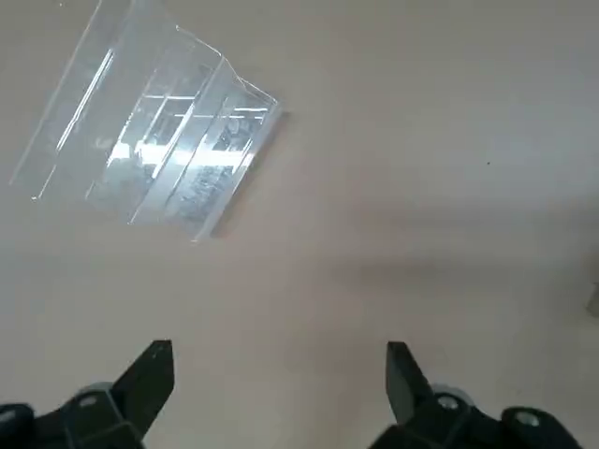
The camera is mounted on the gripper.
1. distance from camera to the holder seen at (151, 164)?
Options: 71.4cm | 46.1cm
46.1cm
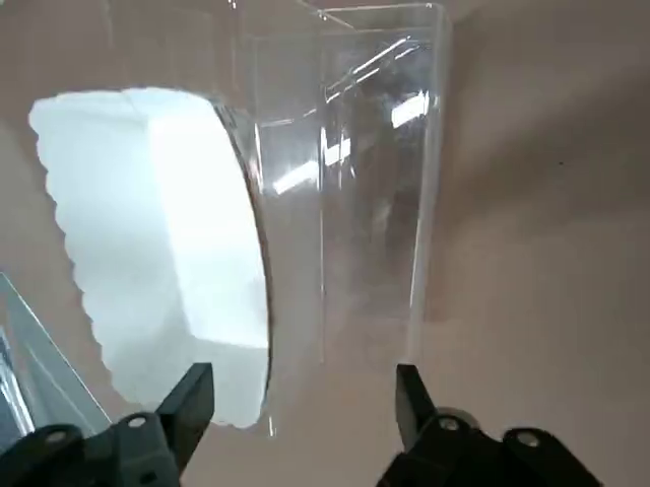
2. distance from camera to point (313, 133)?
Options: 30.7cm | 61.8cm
30.7cm
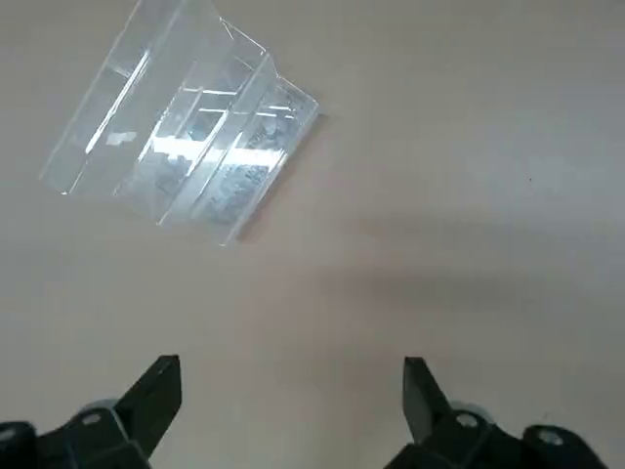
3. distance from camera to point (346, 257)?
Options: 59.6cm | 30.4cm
59.6cm
